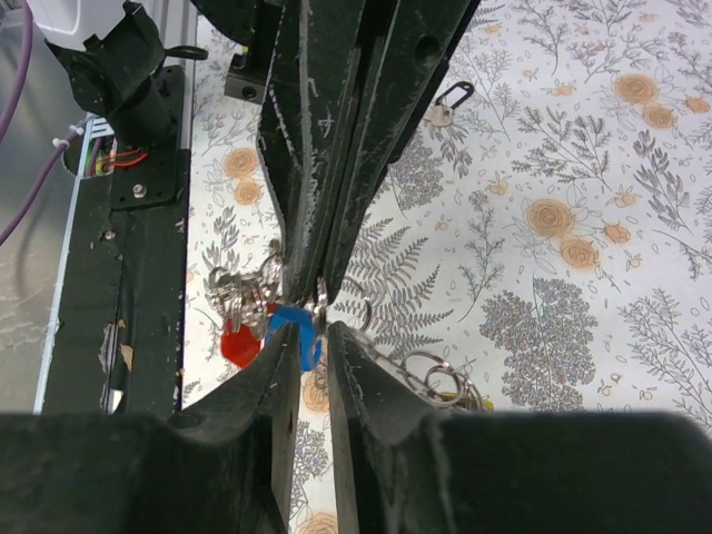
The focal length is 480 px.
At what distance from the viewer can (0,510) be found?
0.028 metres

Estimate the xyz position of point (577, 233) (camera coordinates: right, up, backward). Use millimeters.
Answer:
(192, 29, -436)

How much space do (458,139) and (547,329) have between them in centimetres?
20.7

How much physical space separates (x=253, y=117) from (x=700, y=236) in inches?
17.23

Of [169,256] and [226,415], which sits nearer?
[226,415]

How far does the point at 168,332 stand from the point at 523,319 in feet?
0.995

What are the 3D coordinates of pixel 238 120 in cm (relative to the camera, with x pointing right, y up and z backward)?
(-13.1, 16.2, -52.5)

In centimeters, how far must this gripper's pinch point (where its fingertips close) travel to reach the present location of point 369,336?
25.9

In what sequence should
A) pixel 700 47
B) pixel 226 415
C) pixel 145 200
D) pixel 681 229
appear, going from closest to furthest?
pixel 226 415 → pixel 681 229 → pixel 145 200 → pixel 700 47

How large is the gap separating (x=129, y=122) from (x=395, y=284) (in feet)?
1.018

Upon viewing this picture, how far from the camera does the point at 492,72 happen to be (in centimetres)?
52.9

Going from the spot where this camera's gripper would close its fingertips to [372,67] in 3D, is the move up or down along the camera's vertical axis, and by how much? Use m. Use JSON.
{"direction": "up", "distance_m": 0.078}

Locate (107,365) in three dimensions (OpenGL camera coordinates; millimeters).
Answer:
(-217, -86, -401)

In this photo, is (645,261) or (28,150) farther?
(28,150)

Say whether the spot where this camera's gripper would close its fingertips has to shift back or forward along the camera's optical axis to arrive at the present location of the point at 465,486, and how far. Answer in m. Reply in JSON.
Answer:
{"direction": "back", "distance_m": 0.117}

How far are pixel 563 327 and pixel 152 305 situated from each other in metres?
0.354

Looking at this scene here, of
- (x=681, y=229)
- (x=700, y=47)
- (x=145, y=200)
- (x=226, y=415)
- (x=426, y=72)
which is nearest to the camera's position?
(x=226, y=415)

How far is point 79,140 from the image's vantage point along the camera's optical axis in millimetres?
528

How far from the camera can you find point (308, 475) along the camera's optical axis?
35.7 cm

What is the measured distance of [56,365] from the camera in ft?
1.325

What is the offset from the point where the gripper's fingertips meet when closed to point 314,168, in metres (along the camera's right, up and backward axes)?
(0.001, 0.049, 0.009)

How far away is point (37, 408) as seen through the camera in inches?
15.24

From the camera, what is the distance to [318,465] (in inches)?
14.17

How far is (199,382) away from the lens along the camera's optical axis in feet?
1.293

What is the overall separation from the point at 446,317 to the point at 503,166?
0.166 metres

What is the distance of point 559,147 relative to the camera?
1.570ft

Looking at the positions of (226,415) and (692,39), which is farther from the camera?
(692,39)
